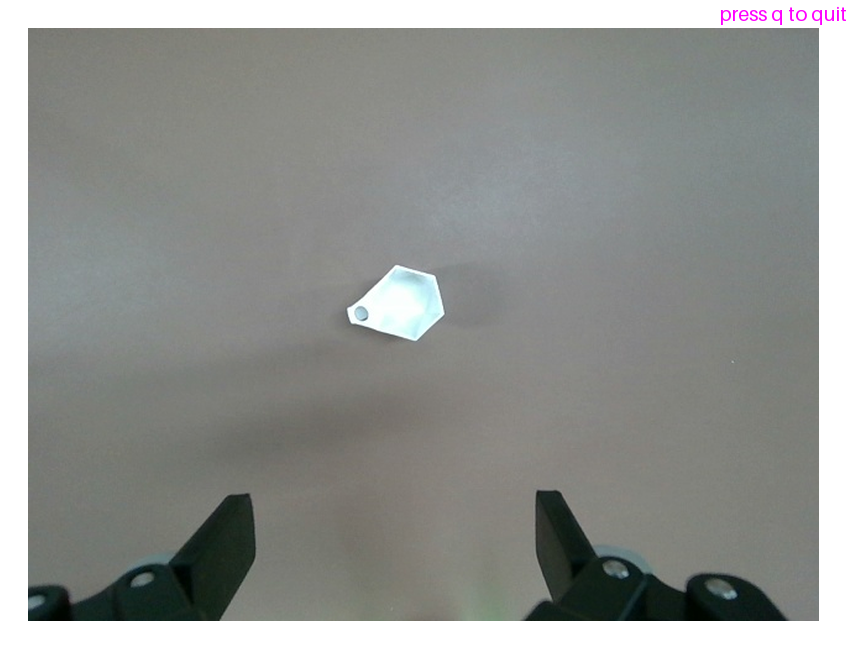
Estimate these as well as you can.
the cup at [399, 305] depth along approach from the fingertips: 42.8 cm
